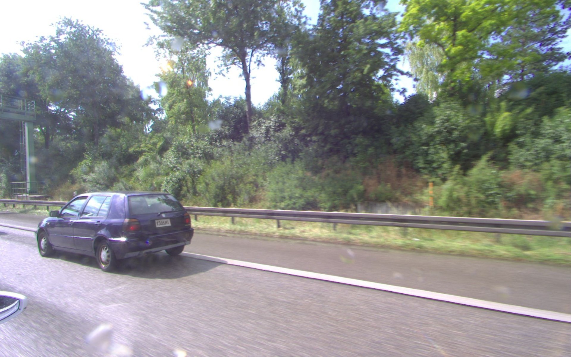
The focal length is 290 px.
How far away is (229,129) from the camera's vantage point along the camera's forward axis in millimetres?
19596

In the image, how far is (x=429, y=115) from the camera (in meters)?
11.9

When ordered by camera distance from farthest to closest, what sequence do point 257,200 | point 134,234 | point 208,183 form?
point 208,183
point 257,200
point 134,234

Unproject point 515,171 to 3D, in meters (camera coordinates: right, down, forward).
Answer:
(7.62, -0.39, 9.68)

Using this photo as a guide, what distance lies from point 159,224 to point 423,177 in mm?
9986

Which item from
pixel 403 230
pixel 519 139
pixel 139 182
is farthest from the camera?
pixel 139 182

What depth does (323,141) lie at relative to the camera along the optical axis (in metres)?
14.9

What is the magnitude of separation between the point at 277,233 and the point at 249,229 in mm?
1215

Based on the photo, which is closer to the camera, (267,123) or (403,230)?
(403,230)

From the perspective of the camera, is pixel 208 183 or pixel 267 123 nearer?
pixel 208 183

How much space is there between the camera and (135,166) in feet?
73.9

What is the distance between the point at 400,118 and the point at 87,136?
99.3 feet

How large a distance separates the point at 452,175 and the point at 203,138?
1758 centimetres

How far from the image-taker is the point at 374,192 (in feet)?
37.6

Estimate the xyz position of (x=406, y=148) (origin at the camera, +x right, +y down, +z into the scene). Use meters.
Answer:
(5.46, -1.56, 13.26)

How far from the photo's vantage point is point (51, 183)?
91.6 feet

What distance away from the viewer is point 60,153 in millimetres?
33579

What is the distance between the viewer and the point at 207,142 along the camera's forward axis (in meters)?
20.6

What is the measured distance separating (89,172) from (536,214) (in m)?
29.9

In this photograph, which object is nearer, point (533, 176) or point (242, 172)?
point (533, 176)

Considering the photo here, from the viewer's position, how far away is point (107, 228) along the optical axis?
5.25 meters

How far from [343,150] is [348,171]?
168 cm

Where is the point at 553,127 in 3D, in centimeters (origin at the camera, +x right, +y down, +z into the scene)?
(918, -187, 999)
